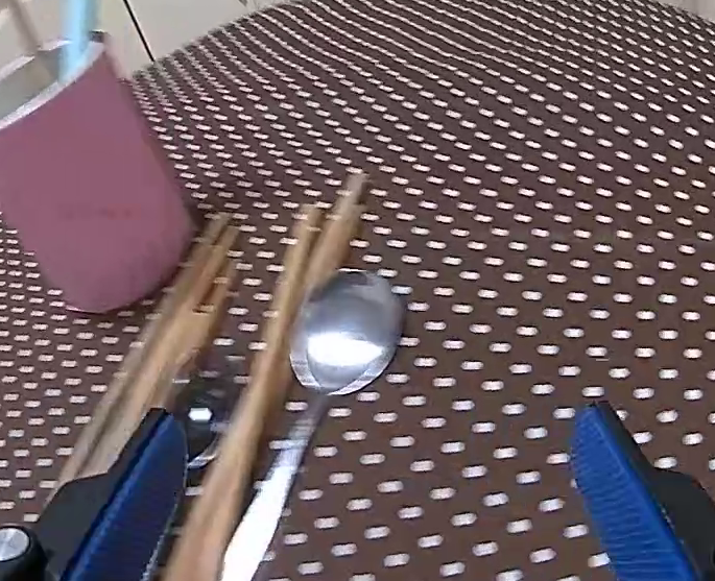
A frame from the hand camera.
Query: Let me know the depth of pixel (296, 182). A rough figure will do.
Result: 29 centimetres, roughly.
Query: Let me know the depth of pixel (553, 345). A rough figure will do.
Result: 20 centimetres, roughly.
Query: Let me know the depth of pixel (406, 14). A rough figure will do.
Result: 40 centimetres, roughly.
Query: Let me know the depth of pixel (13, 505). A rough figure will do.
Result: 21 centimetres, roughly.
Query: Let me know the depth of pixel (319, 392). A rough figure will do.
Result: 21 centimetres, roughly.
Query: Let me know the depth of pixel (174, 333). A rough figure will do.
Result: 24 centimetres, roughly.
